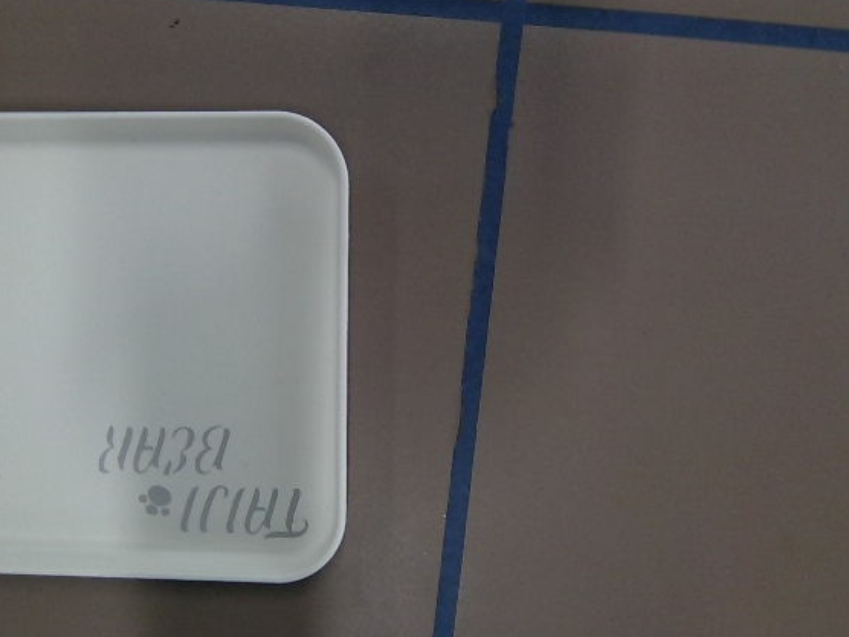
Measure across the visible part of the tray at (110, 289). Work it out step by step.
Physical size ≈ 22.5 cm
Edge pixels: (109, 113), (109, 575)
Apparent size = 575 - 113 = 462 px
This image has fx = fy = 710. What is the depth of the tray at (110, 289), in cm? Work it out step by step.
Distance = focal length · physical size / apparent size = 710 · 22.5 / 462 = 34.6 cm
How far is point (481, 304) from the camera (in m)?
0.34
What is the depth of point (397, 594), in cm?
35.2
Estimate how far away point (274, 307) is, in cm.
34.2
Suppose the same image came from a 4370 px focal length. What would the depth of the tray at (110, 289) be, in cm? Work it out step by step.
Distance = focal length · physical size / apparent size = 4370 · 22.5 / 462 = 212.8 cm
